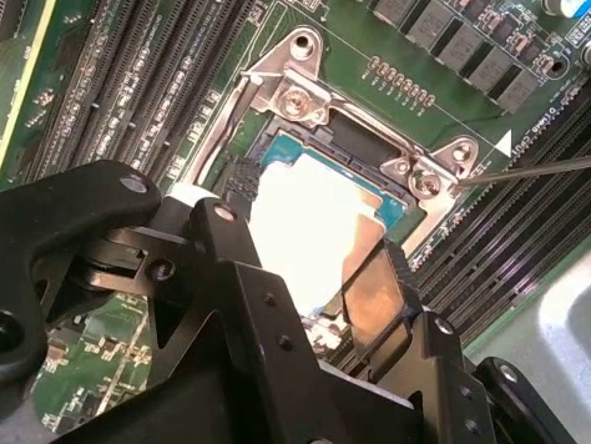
Is it the spot at pixel <28, 211> or the spot at pixel <587, 400> that's closer to the camera?
Answer: spot at pixel <28, 211>
What depth does the camera see the cpu at <301, 212> at, in mm?
Answer: 145
If I'm looking through this camera, how far away is the spot at pixel <87, 46>, in mm?
Answer: 124
What is the depth value of the spot at pixel <547, 183>, in mm?
Answer: 152
In the actual world, the spot at pixel <87, 46> is how far from the spot at pixel <105, 367>, in mm?
Answer: 120
Tell me: the spot at pixel <171, 414> or the spot at pixel <420, 190>, which is nearer the camera?
Answer: spot at pixel <171, 414>
